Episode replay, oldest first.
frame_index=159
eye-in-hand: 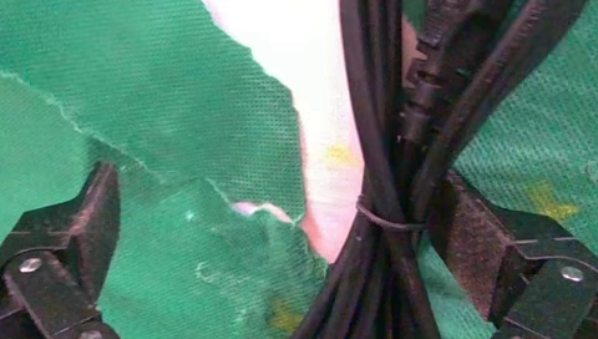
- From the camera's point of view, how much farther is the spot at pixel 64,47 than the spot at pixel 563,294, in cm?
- The spot at pixel 64,47 is farther from the camera than the spot at pixel 563,294 by 5.5 centimeters.
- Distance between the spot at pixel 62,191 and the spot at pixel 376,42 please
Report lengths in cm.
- As the crow flies, the spot at pixel 62,191 to the spot at pixel 376,42 is 14.0 centimeters.
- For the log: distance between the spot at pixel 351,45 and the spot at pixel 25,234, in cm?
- As the crow flies, the spot at pixel 351,45 to the spot at pixel 25,234 is 9.1 centimeters.
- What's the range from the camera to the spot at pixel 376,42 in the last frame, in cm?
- The spot at pixel 376,42 in the last frame sits 13.9 centimeters from the camera.
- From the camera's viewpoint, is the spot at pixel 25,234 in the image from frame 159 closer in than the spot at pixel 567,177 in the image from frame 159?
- yes
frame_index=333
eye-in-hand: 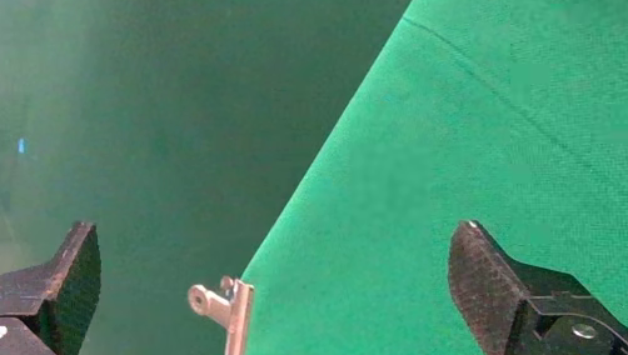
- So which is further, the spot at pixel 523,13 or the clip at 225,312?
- Out of the spot at pixel 523,13 and the clip at 225,312, the one further from the camera is the clip at 225,312.
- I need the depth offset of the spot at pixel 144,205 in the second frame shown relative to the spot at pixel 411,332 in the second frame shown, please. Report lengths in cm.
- How much farther the spot at pixel 144,205 in the second frame shown is than the spot at pixel 411,332 in the second frame shown from the camera: 23.3 centimeters.
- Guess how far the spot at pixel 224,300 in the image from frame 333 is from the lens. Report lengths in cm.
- The spot at pixel 224,300 in the image from frame 333 lies at roughly 44.6 centimeters from the camera.
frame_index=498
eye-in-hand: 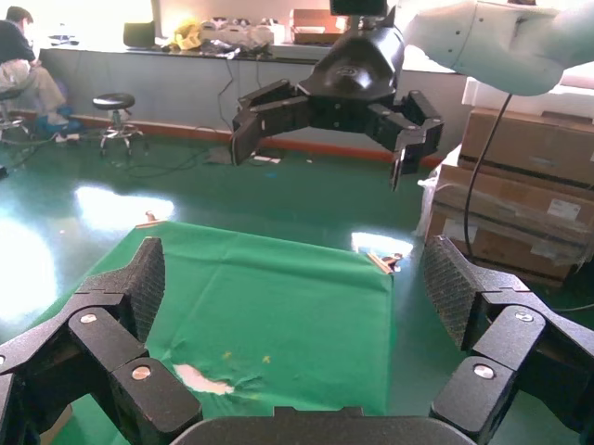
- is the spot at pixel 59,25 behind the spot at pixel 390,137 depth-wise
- yes
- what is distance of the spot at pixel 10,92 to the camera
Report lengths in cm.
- The distance between the lens and the spot at pixel 10,92 is 282.5 centimeters.
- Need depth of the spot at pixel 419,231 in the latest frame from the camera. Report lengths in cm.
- The distance from the camera to the spot at pixel 419,231 in the latest frame is 217.3 centimeters.
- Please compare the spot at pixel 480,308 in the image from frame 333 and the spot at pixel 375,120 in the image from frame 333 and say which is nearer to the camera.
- Of the spot at pixel 480,308 in the image from frame 333 and the spot at pixel 375,120 in the image from frame 333, the one in front from the camera's view is the spot at pixel 480,308 in the image from frame 333.
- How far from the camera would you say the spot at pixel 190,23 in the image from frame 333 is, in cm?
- The z-distance from the camera to the spot at pixel 190,23 in the image from frame 333 is 46.3 centimeters.
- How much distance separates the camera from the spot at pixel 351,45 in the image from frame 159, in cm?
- The spot at pixel 351,45 in the image from frame 159 sits 13.9 centimeters from the camera.
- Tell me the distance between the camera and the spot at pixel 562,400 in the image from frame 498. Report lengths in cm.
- The camera depth at the spot at pixel 562,400 in the image from frame 498 is 10.3 centimeters.
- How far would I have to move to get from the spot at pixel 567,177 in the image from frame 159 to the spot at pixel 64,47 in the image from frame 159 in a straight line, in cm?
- The vector from the spot at pixel 567,177 in the image from frame 159 to the spot at pixel 64,47 in the image from frame 159 has a length of 15.2 centimeters.
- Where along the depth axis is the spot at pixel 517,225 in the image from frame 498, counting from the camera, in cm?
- The camera is separated from the spot at pixel 517,225 in the image from frame 498 by 177.5 centimeters.
